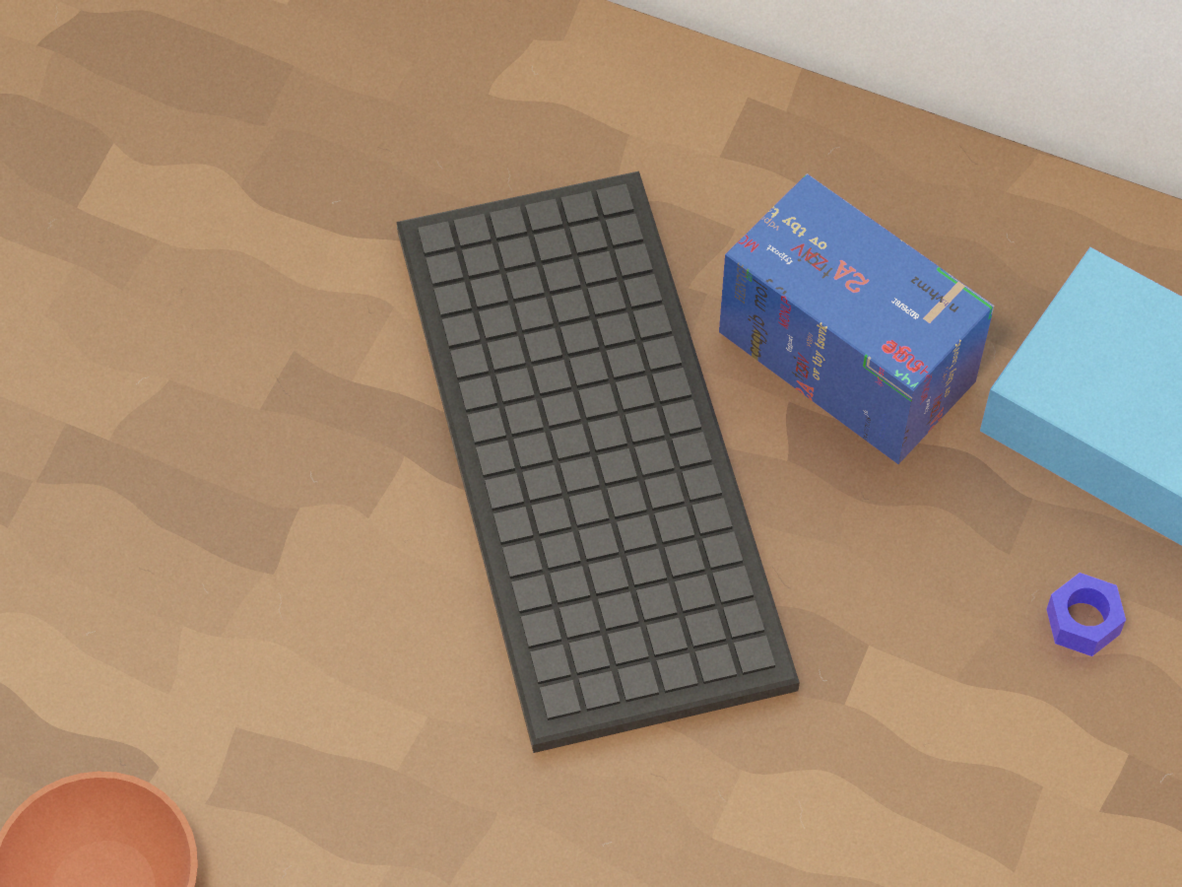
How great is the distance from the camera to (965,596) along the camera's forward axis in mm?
1361

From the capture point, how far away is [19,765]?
131.9 centimetres

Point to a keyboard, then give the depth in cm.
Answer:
(593,463), 137.7 cm

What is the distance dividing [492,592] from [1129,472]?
31.3 cm

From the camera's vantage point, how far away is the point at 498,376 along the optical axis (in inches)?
55.15

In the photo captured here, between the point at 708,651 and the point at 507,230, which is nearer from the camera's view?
the point at 708,651

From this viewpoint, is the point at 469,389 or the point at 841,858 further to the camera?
the point at 469,389

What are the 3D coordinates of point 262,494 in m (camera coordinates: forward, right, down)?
(1.388, -0.163, 0.025)

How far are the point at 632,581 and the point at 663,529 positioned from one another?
0.101ft

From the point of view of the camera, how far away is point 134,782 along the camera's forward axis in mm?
1280

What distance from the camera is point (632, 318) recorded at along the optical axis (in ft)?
4.66

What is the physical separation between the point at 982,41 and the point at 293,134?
1.202 feet

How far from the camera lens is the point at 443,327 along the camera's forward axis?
141.8cm

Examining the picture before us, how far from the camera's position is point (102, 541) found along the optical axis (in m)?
1.38

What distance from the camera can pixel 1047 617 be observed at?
1.36m

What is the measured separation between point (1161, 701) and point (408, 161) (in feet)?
1.58

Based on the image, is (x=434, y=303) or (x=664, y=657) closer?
(x=664, y=657)

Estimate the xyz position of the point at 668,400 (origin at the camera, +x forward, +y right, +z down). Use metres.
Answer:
(1.396, 0.039, -0.021)
